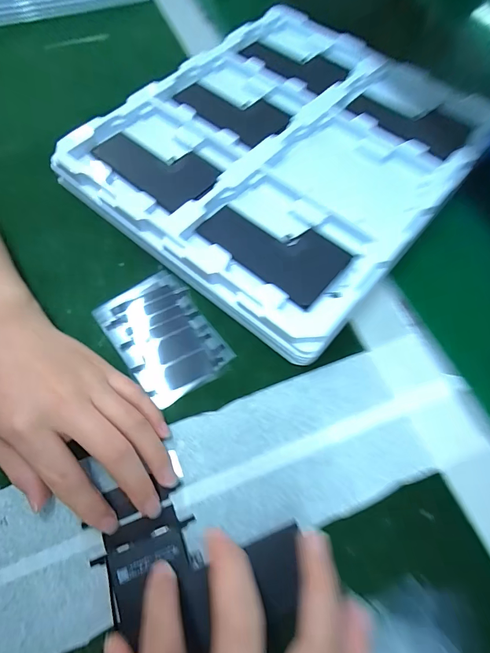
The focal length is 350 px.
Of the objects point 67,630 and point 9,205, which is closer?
point 67,630

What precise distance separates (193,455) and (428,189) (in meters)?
0.284

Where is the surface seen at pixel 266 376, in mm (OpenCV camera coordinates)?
(15, 37, 253)

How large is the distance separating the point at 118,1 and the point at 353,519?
660 millimetres

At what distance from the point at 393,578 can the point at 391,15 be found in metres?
1.286

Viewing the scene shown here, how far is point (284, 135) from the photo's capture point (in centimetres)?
32.1

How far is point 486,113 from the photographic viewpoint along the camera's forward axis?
362mm

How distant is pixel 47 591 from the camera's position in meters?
0.188

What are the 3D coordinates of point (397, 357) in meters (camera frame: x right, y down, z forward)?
(0.112, 0.023, 0.261)

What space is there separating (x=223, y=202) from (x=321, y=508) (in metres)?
0.237

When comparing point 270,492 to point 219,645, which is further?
point 270,492

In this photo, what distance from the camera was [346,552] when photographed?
0.207 m

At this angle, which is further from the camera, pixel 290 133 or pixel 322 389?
pixel 290 133

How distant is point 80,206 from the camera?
0.311 meters

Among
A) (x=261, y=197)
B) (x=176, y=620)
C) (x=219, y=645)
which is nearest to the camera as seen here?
(x=219, y=645)

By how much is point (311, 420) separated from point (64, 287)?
21.4 cm

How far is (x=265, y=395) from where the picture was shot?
0.805ft

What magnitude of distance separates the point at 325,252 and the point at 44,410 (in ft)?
0.723

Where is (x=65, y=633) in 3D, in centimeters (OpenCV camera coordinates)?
(-9.7, 16.5, 18.0)

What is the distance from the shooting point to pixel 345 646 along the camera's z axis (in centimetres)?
14.2

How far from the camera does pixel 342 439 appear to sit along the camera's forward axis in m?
0.234

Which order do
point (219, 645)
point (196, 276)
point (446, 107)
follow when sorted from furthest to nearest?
point (446, 107) > point (196, 276) > point (219, 645)

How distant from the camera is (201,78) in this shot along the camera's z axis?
36.2cm
